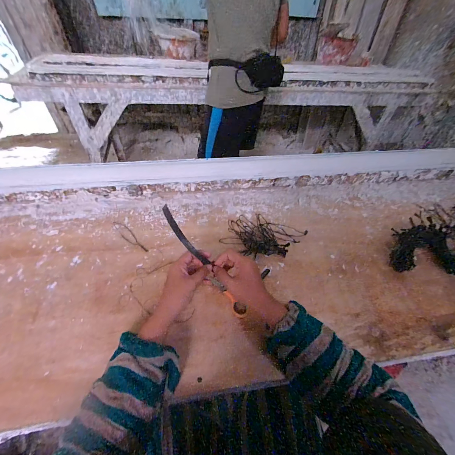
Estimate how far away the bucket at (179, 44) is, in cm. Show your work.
Endpoints: (153, 34), (199, 35)
Actual span ~ 27.7 cm
Span in pixels = sqrt((199 - 153)**2 + (35 - 34)**2) = 46 px
Focal length ~ 240 px
Depth = focal length * actual span / span in pixels = 240 * 27.7 / 46 = 144.5 cm
